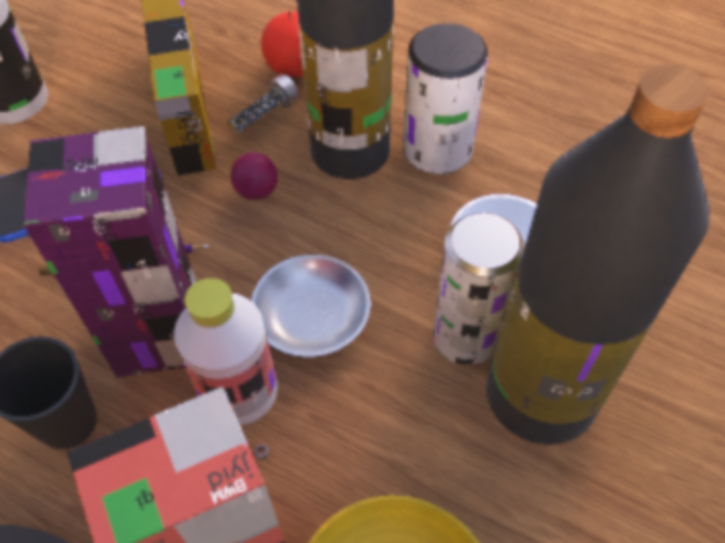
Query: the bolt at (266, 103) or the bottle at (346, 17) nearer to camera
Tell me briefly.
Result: Looks like the bottle.
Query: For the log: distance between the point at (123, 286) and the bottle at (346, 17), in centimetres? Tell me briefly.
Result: Roughly 25 centimeters.
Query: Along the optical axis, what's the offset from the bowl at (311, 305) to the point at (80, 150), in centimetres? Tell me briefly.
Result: Something like -16 centimeters.
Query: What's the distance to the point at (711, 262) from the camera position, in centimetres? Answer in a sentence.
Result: The camera is 68 centimeters from the point at (711, 262).
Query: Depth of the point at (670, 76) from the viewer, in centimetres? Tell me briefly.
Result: Roughly 36 centimeters from the viewpoint.
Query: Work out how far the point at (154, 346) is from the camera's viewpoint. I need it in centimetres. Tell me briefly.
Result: 59 centimeters.
